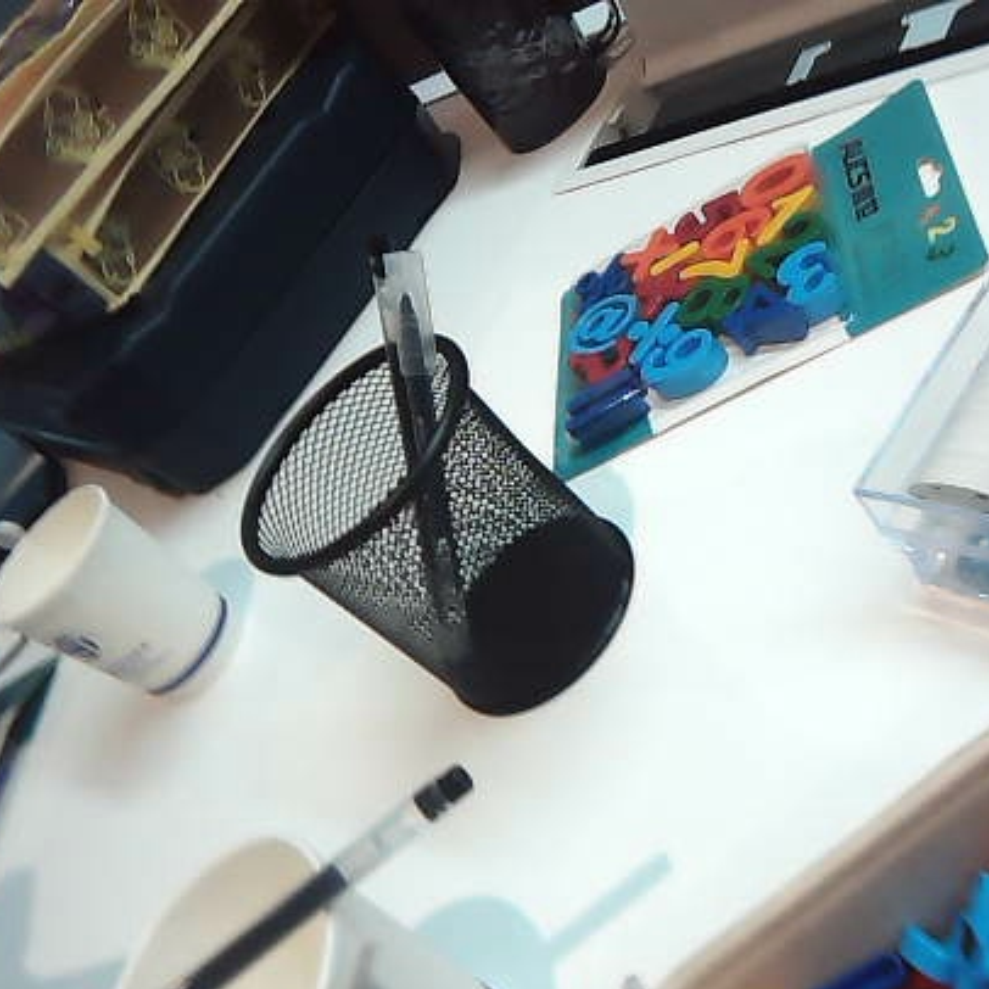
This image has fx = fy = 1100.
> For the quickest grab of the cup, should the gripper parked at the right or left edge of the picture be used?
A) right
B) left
B
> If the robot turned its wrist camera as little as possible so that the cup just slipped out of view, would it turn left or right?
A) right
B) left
A
